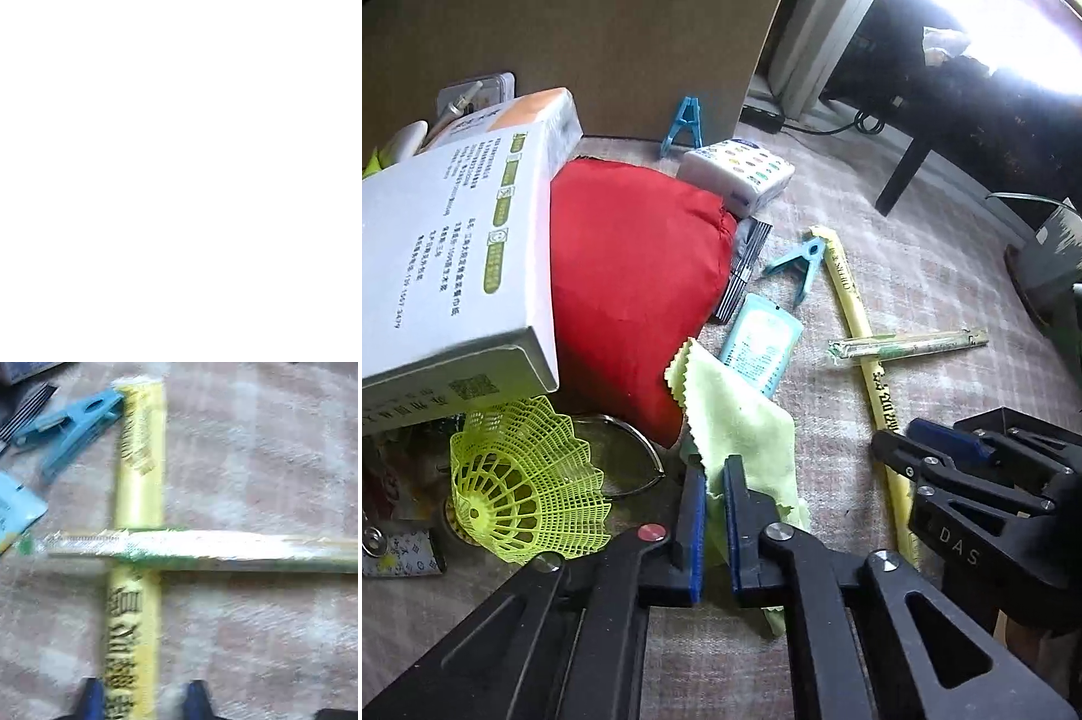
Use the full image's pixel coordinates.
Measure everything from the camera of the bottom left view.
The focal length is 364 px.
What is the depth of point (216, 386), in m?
0.16
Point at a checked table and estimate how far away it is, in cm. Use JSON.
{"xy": [349, 450], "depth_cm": 15.0}
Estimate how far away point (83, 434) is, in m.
0.15
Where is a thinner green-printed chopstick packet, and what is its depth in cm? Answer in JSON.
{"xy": [249, 551], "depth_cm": 12.4}
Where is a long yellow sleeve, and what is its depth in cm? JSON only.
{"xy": [131, 627], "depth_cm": 12.4}
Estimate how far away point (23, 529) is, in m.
0.14
